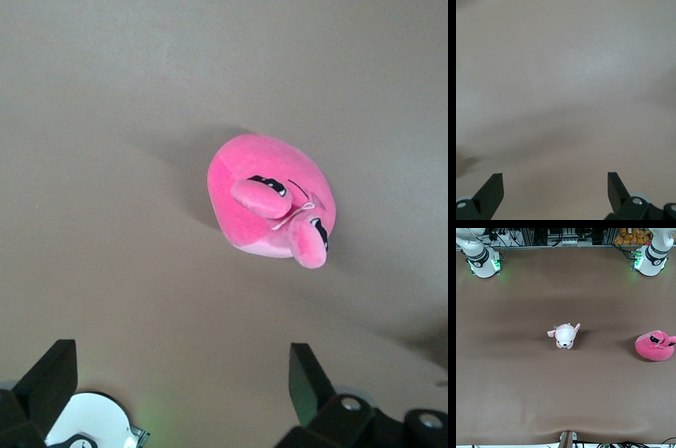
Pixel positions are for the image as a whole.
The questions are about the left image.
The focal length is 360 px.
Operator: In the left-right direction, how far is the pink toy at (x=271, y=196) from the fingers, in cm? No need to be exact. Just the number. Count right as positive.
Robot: +7
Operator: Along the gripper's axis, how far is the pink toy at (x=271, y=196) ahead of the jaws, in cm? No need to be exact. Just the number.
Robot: 19
